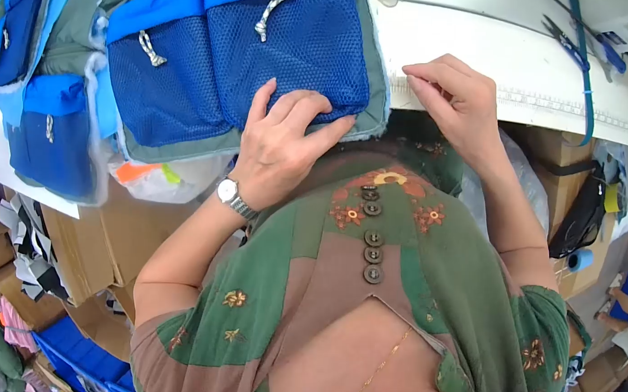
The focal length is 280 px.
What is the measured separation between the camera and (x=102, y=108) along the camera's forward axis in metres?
0.282

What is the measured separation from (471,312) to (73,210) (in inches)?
21.78

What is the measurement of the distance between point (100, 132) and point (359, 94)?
341 mm

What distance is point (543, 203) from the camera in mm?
516

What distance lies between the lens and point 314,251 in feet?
0.656

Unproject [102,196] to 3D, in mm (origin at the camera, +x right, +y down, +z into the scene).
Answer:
(-321, 12, 339)

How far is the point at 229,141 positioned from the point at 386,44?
20.6cm

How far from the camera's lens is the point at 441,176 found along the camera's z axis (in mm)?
433

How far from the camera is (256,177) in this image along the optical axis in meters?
0.261

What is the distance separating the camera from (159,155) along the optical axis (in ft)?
1.004

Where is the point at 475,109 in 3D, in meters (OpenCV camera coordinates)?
(0.135, -0.066, 0.195)

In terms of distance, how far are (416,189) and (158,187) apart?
1.982 feet

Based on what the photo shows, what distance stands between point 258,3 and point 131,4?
0.158 metres

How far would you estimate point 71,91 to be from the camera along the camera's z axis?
24.6 cm

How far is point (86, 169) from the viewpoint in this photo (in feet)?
1.019

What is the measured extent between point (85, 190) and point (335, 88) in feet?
1.292

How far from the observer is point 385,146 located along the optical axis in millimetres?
421

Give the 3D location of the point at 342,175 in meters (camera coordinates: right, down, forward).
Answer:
(0.036, -0.026, 0.348)
